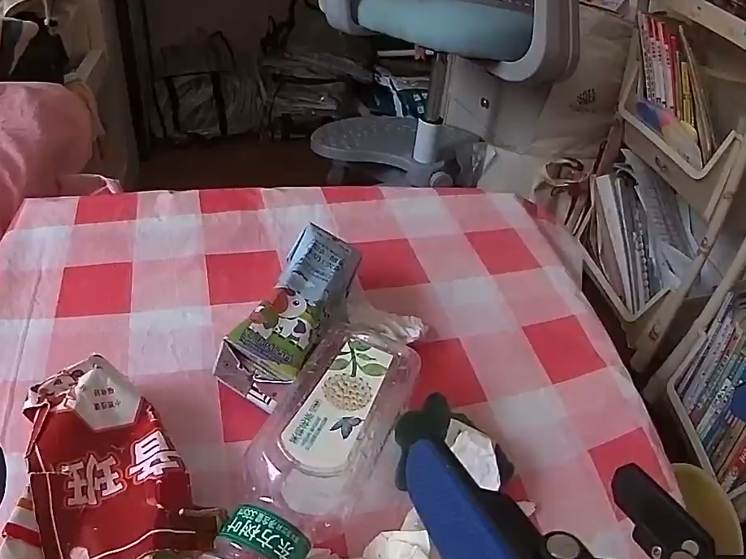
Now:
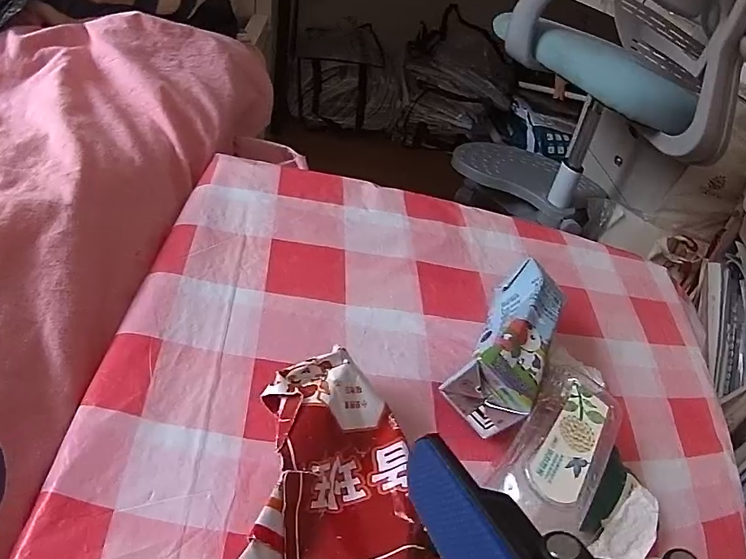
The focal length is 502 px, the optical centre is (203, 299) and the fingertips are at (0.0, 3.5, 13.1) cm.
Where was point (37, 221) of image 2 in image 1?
out of view
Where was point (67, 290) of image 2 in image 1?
out of view
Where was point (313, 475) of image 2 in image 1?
[62, 474]
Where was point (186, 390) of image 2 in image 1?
out of view
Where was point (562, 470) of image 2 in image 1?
[326, 433]
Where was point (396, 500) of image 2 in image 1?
[148, 488]
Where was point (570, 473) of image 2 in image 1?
[337, 435]
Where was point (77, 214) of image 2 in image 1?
out of view
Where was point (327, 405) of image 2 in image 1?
[73, 410]
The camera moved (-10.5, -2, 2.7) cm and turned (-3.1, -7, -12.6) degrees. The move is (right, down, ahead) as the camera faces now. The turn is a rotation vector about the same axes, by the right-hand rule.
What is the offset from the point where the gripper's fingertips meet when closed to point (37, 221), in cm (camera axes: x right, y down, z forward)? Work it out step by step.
In image 1: out of view, so can't triangulate
Depth ≈ 31.9 cm
Right of the camera ≈ -11.0 cm
Down from the camera ≈ -5.2 cm
From the fingertips = (right, down, depth) - fingertips = (-11.0, -5.2, 31.9) - (0.0, 3.5, 13.1) = (-11.0, -8.7, 18.8) cm
Between the fingers? no
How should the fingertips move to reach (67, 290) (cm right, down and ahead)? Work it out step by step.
In image 1: out of view, so can't triangulate
Depth ≈ 30.5 cm
Right of the camera = (x - centre x) × depth / focal length = (67 - 203) × 30.5 / 502 = -8.3 cm
Down from the camera = (y - centre y) × depth / focal length = (290 - 299) × 30.5 / 502 = -0.5 cm
From the fingertips = (right, down, depth) - fingertips = (-8.3, -0.5, 30.5) - (0.0, 3.5, 13.1) = (-8.3, -4.0, 17.4) cm
Between the fingers? no
